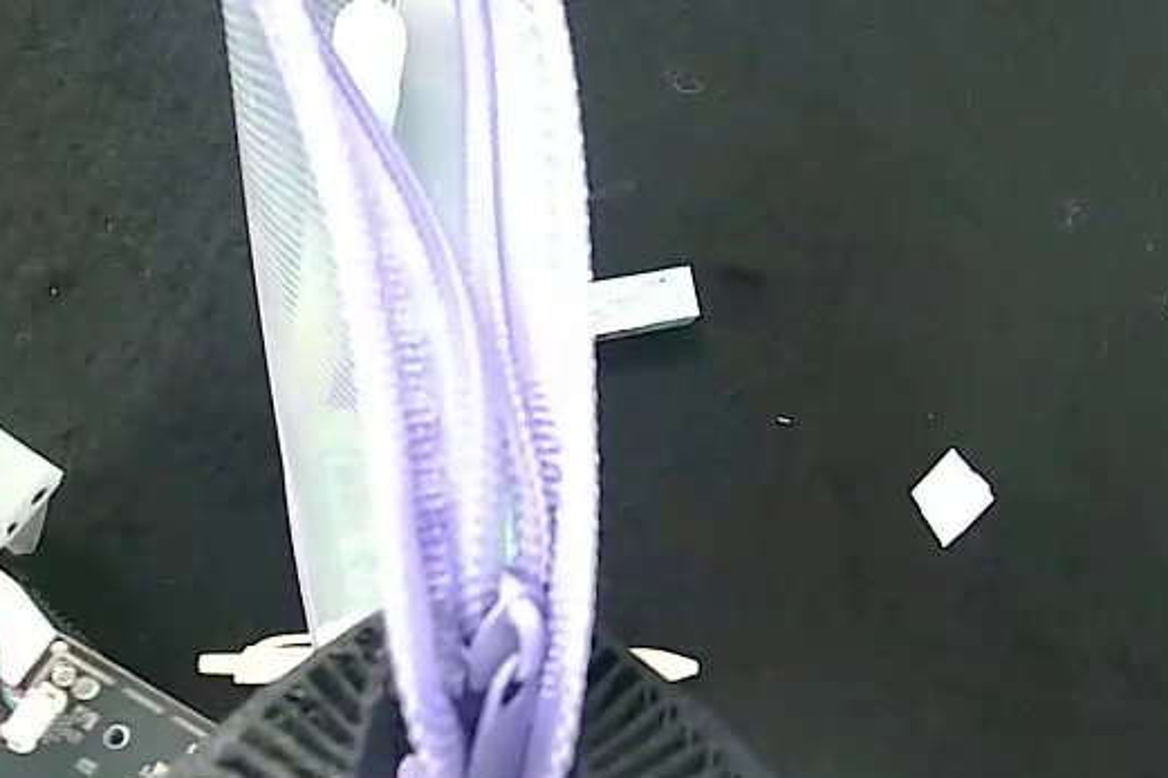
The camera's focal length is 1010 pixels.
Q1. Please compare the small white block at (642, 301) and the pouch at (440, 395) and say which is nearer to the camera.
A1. The pouch.

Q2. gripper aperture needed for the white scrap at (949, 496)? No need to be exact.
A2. Approximately 22 millimeters.

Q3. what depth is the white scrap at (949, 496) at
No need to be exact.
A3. Approximately 317 millimeters.

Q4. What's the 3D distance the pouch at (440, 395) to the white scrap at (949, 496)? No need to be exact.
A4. Approximately 249 millimeters.

